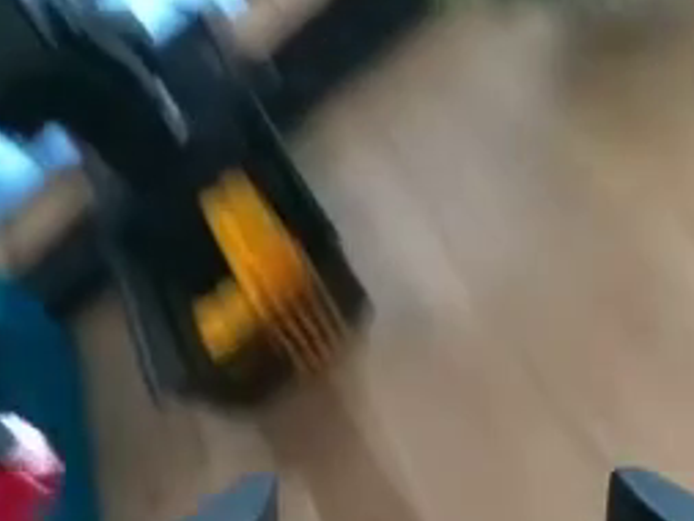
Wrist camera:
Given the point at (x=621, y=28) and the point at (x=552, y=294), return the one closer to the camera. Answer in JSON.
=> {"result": "point at (x=552, y=294)"}
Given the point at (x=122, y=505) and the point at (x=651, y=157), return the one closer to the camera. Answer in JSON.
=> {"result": "point at (x=651, y=157)"}
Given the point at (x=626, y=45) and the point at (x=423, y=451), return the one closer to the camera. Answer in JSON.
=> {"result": "point at (x=423, y=451)"}
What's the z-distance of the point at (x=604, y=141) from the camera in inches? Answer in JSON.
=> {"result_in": 16}
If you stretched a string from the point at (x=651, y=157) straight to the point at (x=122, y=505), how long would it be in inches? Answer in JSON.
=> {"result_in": 12}
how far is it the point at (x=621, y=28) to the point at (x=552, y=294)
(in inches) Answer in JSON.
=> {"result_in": 6}
